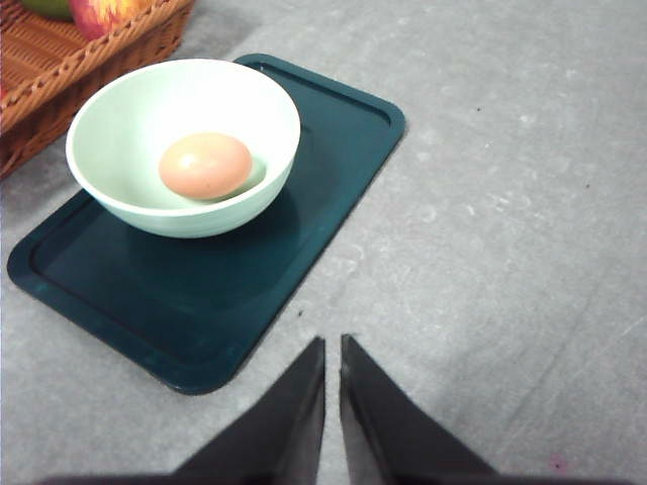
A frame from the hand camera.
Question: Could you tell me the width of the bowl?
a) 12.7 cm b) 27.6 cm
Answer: a

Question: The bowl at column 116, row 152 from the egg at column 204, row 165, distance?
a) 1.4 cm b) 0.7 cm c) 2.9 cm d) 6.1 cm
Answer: d

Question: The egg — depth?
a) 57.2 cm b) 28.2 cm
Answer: b

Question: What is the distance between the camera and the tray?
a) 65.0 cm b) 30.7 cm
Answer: b

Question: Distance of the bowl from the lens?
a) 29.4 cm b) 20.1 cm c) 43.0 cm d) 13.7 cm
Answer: a

